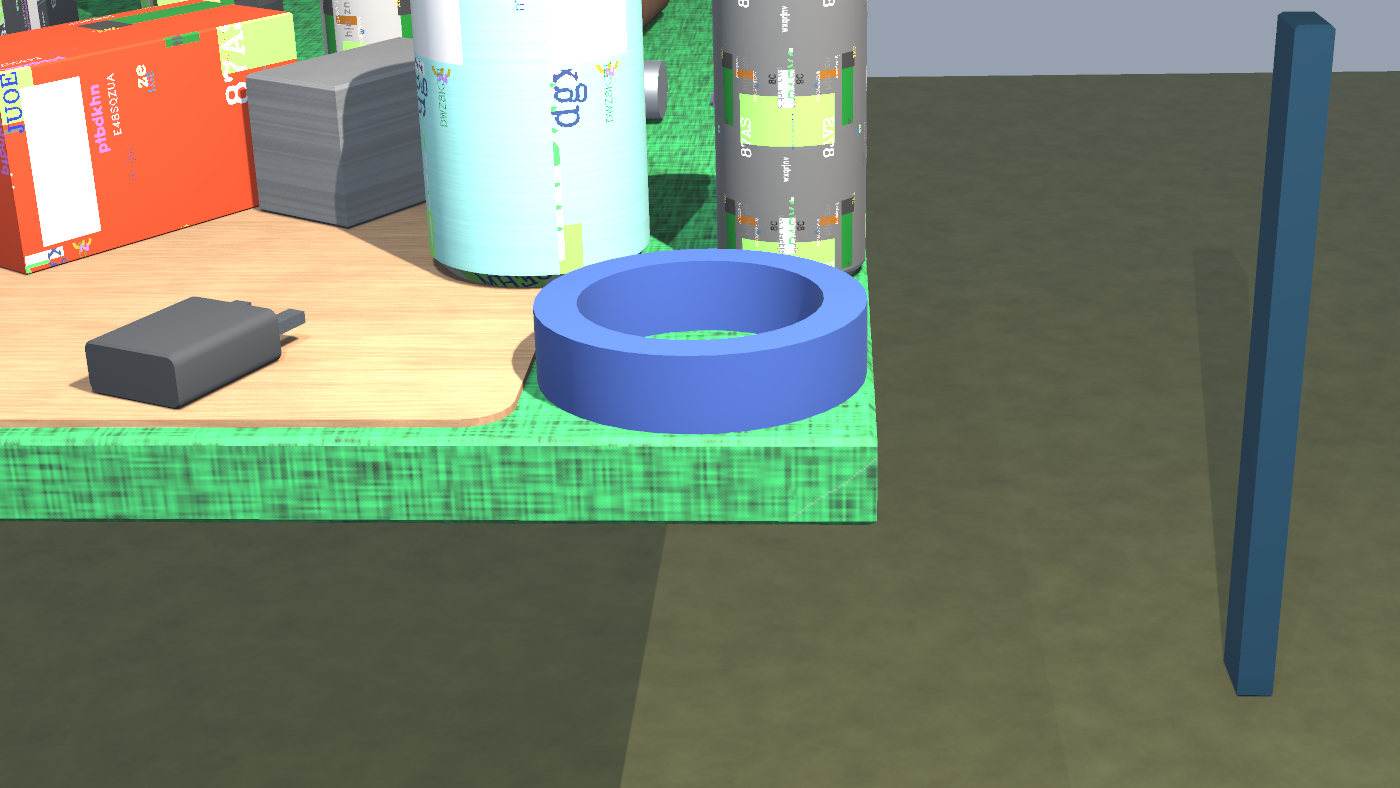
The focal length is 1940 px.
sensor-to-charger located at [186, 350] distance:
0.576 m
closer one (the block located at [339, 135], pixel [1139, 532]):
the block located at [339, 135]
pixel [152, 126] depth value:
0.735 m
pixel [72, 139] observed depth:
0.708 m
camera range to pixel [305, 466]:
0.563 m
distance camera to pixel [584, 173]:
0.663 m
